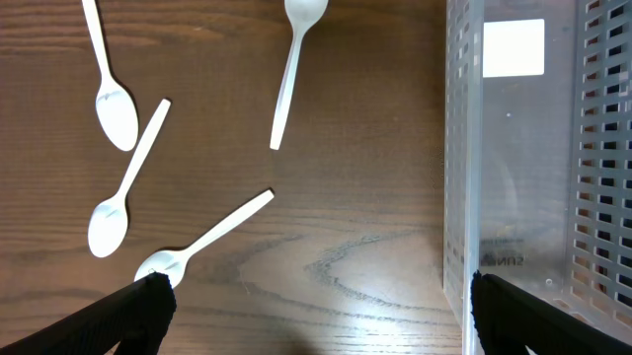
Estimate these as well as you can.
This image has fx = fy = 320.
[request] When the gripper slides sideways to push the white handle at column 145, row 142, which side of the gripper trails, right or left, from the camera's view?
[reply] Right
[request] If you guide a person sharing the camera's view toward the white handle by clock directions, with 12 straight ahead, is it closer to 3 o'clock or 9 o'clock?
[reply] 9 o'clock
